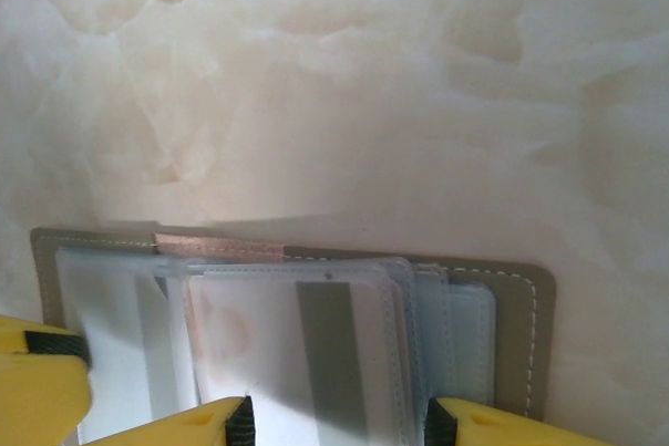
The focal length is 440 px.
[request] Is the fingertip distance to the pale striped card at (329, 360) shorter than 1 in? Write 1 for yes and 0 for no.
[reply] 1
